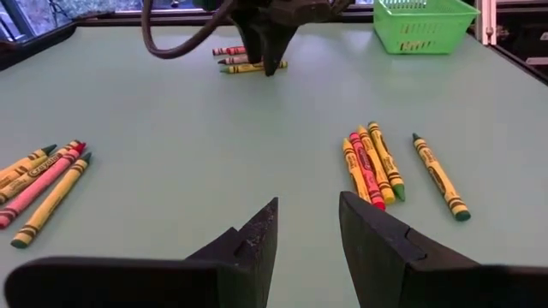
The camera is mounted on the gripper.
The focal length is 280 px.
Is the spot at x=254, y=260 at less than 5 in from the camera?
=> yes
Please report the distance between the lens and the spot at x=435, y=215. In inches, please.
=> 7.3 in
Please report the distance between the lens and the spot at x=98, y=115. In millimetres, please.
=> 299 mm
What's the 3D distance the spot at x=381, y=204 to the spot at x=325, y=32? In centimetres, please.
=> 38.6 cm
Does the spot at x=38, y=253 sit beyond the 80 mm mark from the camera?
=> yes
